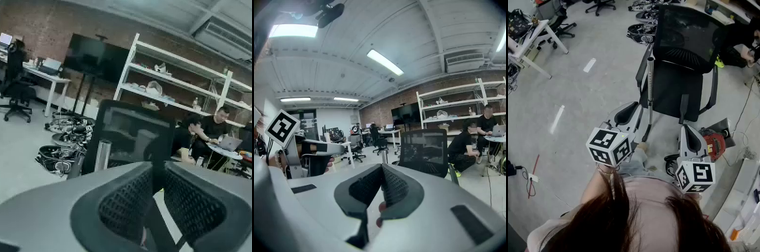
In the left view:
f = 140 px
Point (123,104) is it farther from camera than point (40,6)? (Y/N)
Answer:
N.
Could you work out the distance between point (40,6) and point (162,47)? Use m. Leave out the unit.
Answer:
3.63
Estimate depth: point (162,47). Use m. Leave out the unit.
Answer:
2.99
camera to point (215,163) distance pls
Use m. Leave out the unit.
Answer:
1.97
